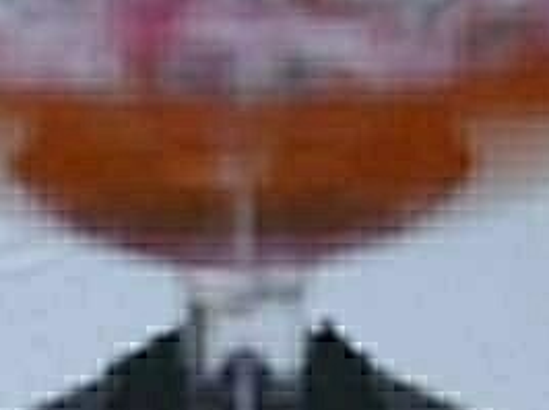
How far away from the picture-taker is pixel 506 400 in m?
0.704

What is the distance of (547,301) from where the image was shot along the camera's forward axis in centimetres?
81.1

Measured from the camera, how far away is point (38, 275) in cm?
77.8

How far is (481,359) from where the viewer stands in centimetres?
74.0
